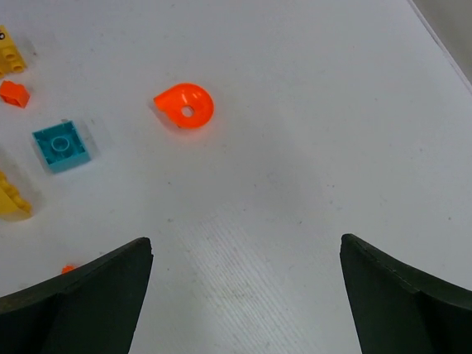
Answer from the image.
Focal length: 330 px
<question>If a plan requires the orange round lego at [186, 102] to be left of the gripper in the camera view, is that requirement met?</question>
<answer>yes</answer>
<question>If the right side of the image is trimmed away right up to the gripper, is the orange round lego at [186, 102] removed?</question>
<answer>no</answer>
